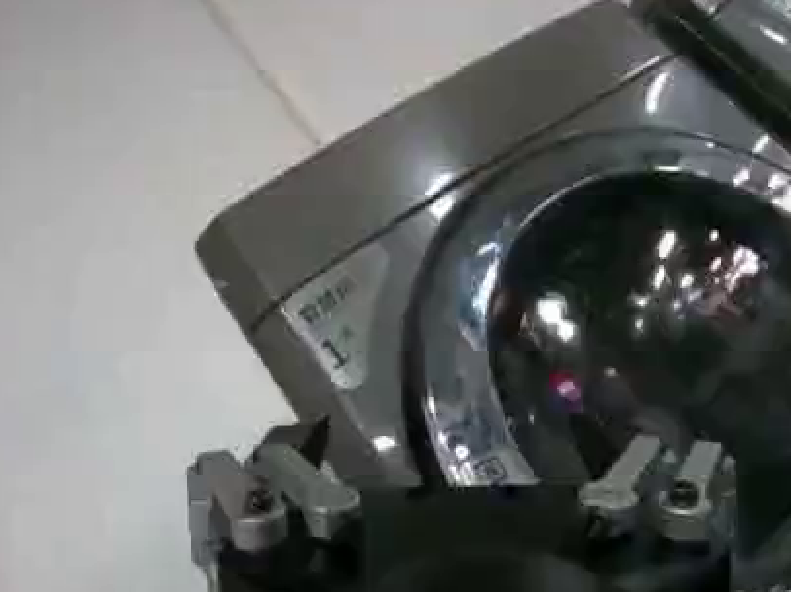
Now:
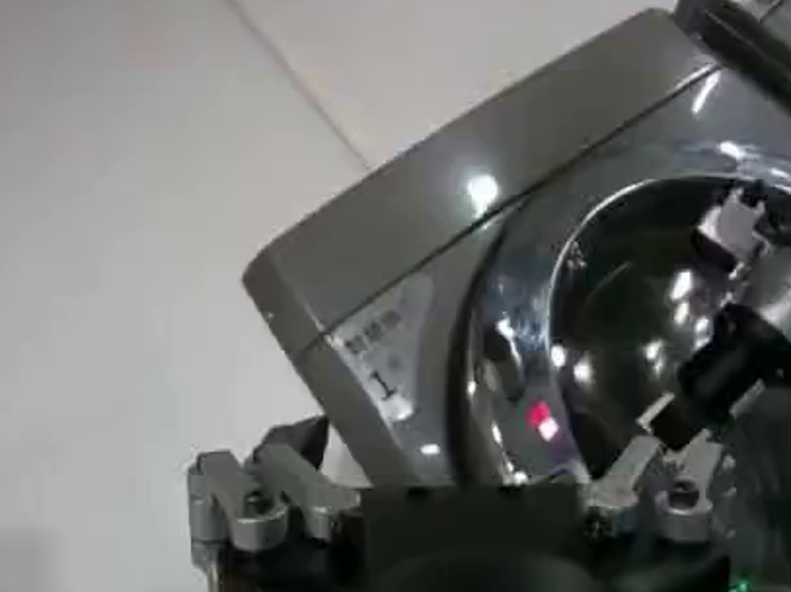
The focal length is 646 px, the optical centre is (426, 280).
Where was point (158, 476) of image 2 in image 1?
[108, 464]
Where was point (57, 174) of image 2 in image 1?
[3, 151]
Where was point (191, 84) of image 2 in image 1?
[148, 65]
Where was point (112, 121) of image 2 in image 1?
[63, 99]
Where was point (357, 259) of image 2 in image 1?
[312, 230]
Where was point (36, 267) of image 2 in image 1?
out of view
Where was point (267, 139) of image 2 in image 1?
[225, 122]
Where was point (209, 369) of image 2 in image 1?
[159, 352]
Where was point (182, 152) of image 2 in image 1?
[136, 133]
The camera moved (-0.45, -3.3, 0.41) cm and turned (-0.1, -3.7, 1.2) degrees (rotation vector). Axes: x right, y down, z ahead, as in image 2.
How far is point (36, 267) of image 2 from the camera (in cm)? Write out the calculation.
In image 1: out of view, so can't triangulate
Depth by eye ≈ 164.9 cm
